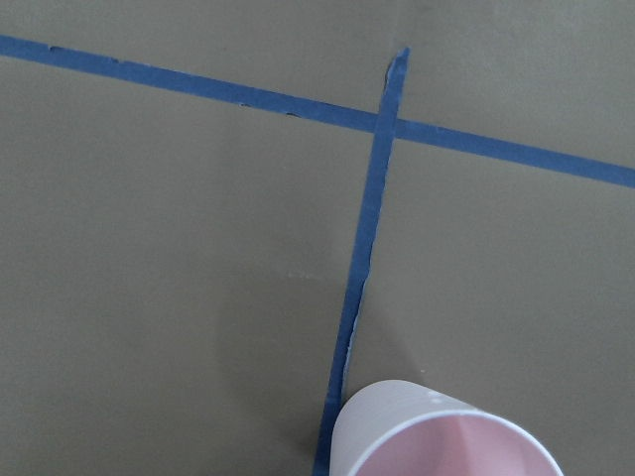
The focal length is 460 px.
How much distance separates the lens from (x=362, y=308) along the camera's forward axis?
0.220 meters

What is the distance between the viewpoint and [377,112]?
22.7cm

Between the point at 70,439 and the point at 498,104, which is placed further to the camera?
the point at 498,104

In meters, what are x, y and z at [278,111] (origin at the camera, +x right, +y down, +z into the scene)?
(-0.019, -0.063, 0.224)

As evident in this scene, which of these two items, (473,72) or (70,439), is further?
(473,72)

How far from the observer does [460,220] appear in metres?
0.226

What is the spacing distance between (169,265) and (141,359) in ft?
0.147

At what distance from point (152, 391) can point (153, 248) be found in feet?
0.216

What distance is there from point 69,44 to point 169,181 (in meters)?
0.082

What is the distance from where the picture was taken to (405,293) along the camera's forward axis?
0.222 m

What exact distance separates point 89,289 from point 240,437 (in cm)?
9.8

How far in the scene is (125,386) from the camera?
21.1cm

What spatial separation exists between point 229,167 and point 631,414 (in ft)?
0.755

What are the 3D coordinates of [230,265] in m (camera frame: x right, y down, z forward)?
(-0.041, 0.012, 0.218)

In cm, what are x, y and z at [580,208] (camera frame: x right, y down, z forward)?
(13.1, -1.6, 23.0)

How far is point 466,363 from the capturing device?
8.73 inches

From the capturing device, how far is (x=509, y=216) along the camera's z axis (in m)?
0.228

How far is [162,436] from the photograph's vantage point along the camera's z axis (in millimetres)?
211

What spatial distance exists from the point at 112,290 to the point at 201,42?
0.413 feet

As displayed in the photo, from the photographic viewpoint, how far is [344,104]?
8.90 inches

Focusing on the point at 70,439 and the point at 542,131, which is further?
the point at 542,131
